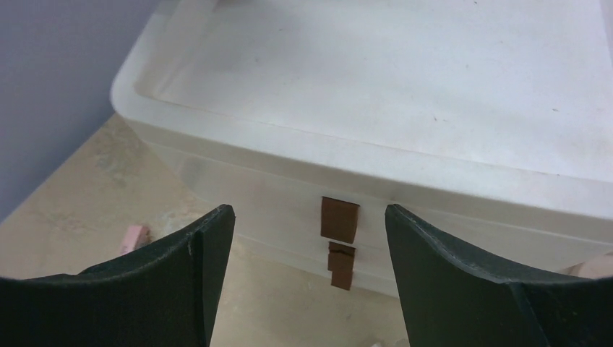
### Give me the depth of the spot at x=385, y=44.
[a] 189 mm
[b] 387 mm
a

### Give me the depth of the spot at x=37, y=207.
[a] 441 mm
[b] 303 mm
a

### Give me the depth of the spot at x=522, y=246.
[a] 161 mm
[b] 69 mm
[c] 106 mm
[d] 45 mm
a

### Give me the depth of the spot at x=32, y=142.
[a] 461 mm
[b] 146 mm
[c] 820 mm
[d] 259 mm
a

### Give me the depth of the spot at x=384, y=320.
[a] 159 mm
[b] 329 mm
b

